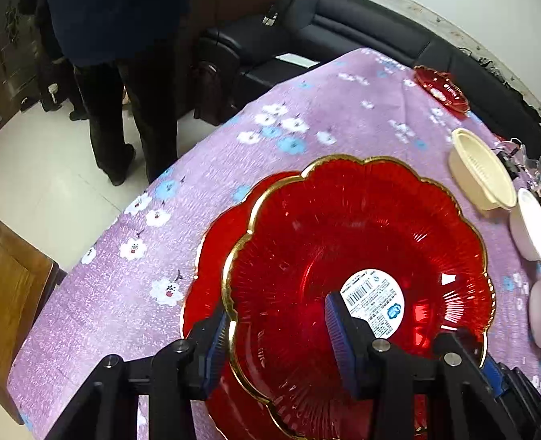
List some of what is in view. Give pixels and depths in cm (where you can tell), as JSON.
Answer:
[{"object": "purple flowered tablecloth", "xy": [303, 122], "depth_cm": 24.7}, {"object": "red scalloped plate", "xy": [363, 235], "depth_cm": 14.8}, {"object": "wooden chair", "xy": [1, 295]}]

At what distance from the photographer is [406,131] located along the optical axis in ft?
0.987

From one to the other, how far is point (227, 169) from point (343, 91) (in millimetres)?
227

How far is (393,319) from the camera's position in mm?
130

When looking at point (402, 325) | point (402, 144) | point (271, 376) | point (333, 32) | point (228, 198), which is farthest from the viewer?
point (333, 32)

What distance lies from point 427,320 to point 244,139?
0.693 ft

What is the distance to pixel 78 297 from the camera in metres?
0.130

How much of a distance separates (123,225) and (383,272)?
18.5 centimetres

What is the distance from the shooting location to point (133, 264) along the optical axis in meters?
0.149

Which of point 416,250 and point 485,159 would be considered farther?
point 485,159

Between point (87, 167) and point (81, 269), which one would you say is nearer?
point (81, 269)

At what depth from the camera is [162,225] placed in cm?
16.7

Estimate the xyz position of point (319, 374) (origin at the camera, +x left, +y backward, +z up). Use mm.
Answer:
(-26, -112, -83)

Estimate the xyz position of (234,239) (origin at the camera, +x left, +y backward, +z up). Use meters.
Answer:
(0.018, -0.125, -0.010)

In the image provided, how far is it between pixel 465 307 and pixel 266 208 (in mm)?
147

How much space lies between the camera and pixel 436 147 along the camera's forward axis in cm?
30.7

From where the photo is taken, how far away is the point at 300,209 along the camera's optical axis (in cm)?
13.6

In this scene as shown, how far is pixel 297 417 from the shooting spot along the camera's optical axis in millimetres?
85
